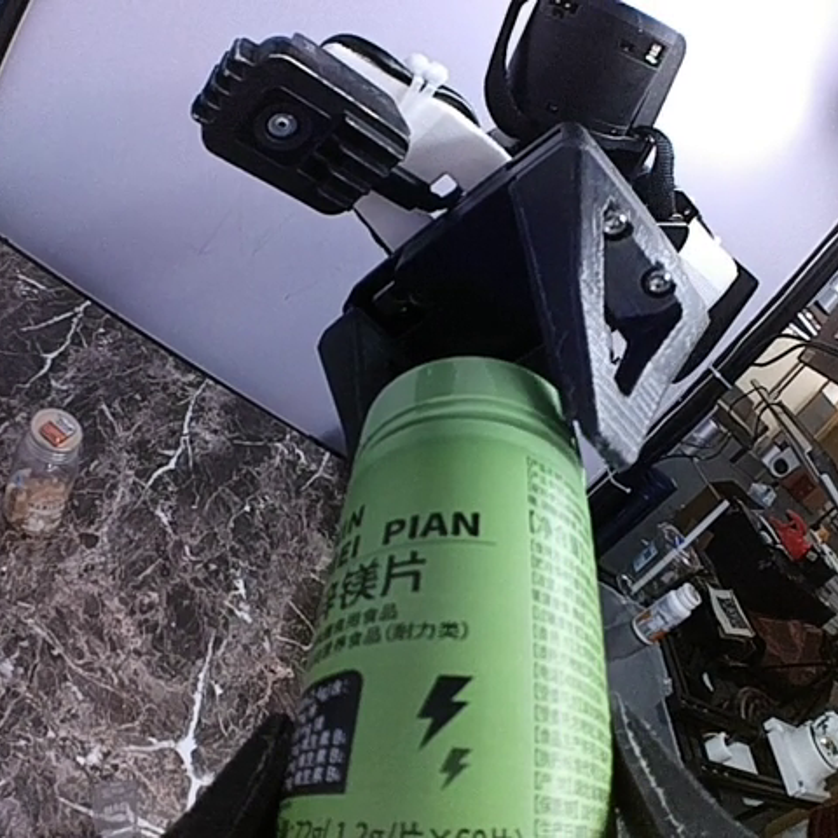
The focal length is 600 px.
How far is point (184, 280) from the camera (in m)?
0.677
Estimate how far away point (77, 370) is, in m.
0.527
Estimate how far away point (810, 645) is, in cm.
316.3
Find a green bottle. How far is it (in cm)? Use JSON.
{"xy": [453, 716], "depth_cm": 6.5}
